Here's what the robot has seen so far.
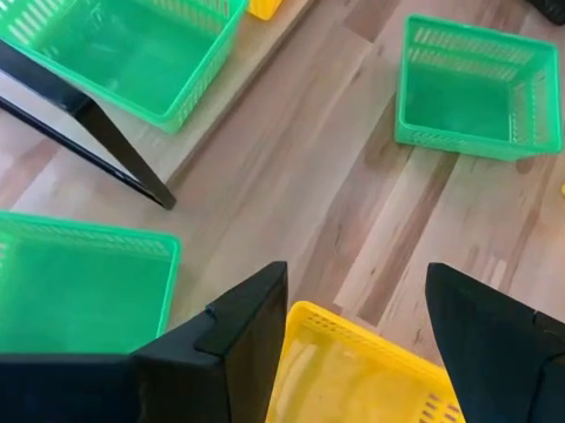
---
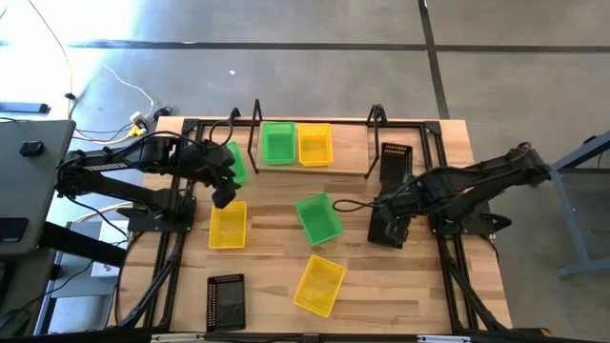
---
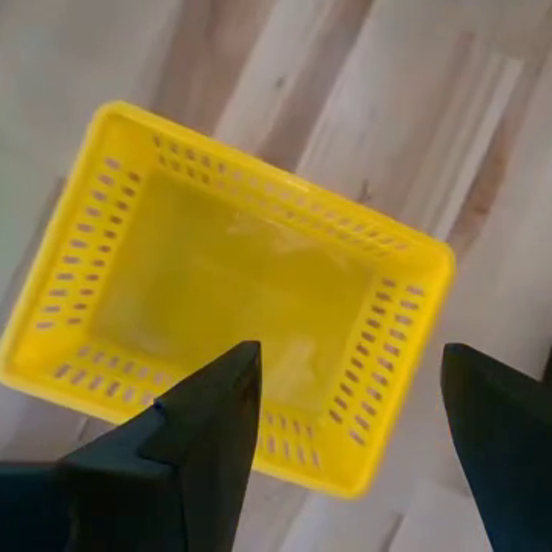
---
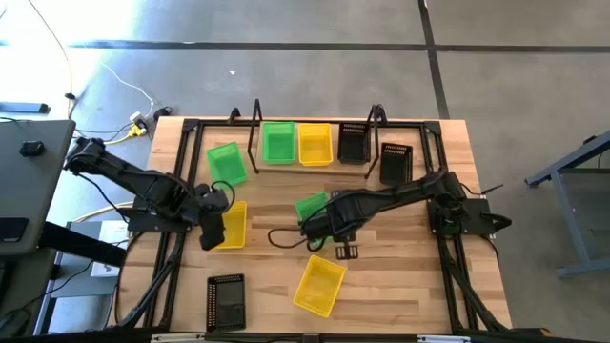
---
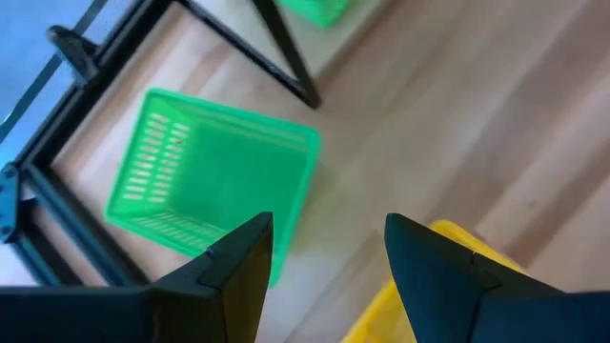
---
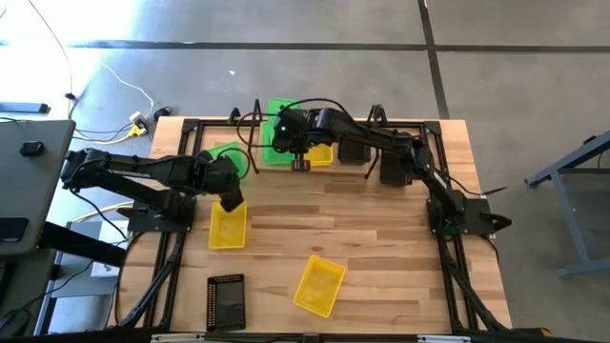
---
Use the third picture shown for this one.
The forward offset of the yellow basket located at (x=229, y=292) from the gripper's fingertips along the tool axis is 13.4 cm.
